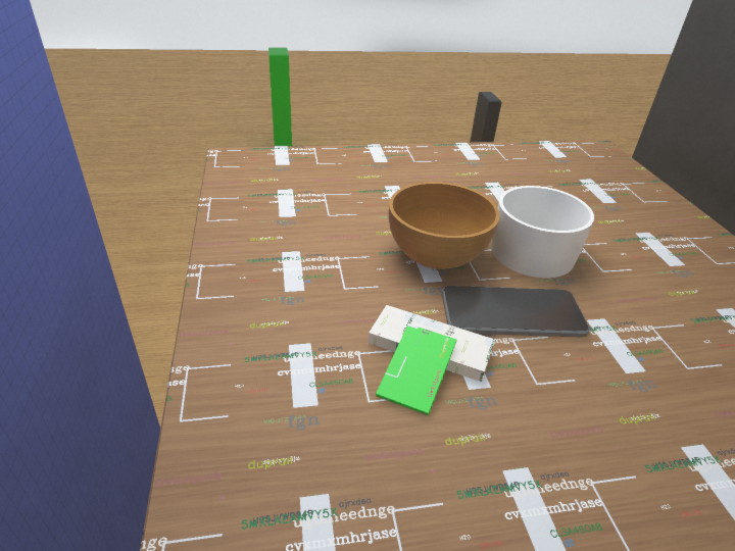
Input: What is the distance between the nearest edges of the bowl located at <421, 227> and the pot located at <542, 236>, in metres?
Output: 0.005
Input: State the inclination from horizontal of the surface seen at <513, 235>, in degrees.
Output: 88
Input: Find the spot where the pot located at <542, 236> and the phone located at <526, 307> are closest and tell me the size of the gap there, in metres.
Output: 0.029
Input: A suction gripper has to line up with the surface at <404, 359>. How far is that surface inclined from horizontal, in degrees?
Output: 14
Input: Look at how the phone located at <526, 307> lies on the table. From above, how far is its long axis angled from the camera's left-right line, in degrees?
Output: 1
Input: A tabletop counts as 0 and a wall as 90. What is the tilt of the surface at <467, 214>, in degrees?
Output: 70
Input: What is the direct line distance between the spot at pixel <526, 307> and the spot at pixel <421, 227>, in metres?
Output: 0.180
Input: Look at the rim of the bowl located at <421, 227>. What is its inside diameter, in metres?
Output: 0.122
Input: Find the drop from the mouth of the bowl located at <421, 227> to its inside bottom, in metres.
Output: 0.064
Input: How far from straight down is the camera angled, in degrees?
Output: 53
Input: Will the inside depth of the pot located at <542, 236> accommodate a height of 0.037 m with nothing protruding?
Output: yes
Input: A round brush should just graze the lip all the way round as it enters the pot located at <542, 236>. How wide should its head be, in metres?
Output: 0.103
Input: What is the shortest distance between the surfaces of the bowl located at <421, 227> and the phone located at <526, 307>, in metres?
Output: 0.024
